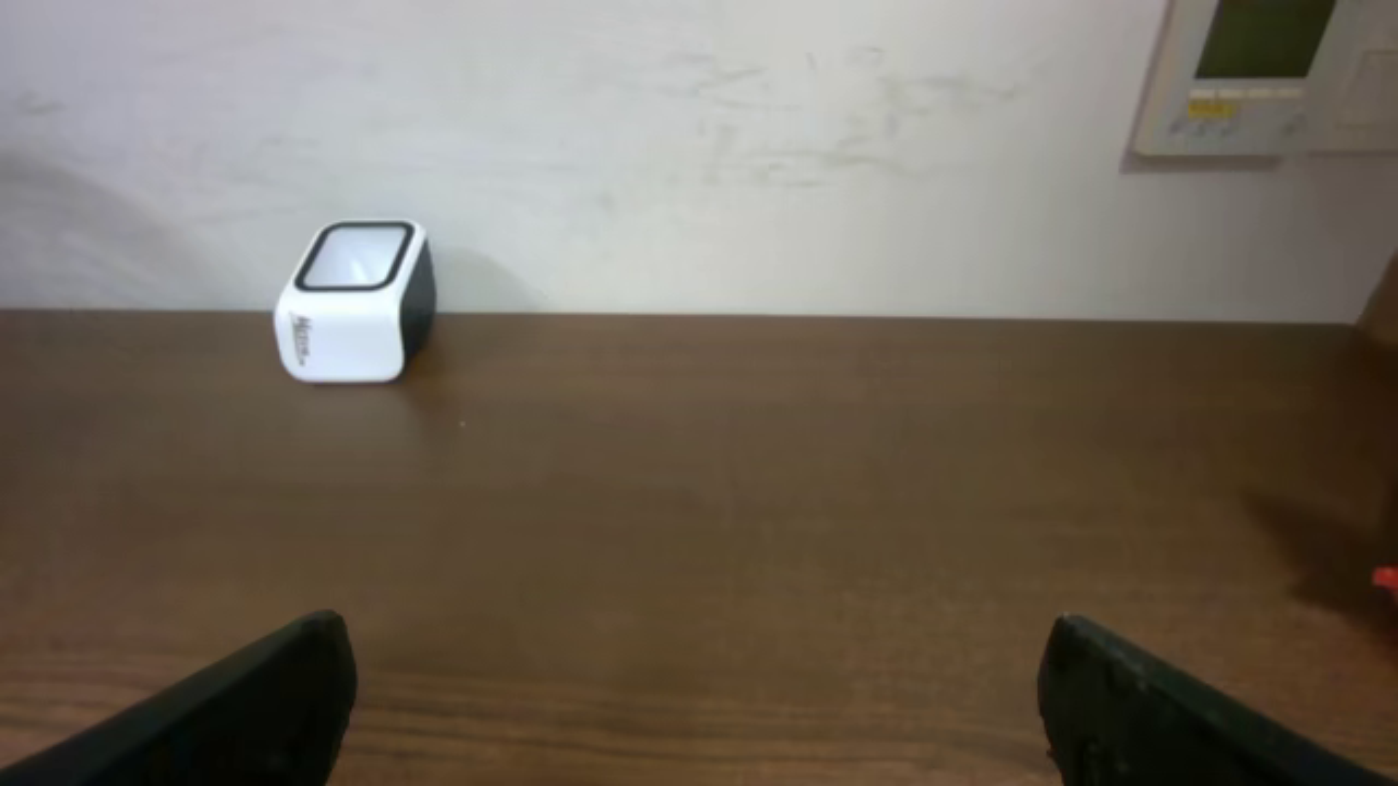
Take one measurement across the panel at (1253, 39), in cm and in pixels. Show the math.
Real span ≈ 8.1 cm
Endpoints: (1206, 39), (1320, 39)
Span in pixels = 1320 - 1206 = 114 px
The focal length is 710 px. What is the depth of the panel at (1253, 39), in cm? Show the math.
Distance from the camera = focal length × real span / span in pixels = 710 × 8.1 / 114 = 50.4 cm
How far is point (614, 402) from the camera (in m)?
0.499
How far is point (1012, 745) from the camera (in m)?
0.268
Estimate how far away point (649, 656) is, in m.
0.306
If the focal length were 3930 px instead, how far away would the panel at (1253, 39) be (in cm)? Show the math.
Distance from the camera = focal length × real span / span in pixels = 3930 × 8.1 / 114 = 279.2 cm
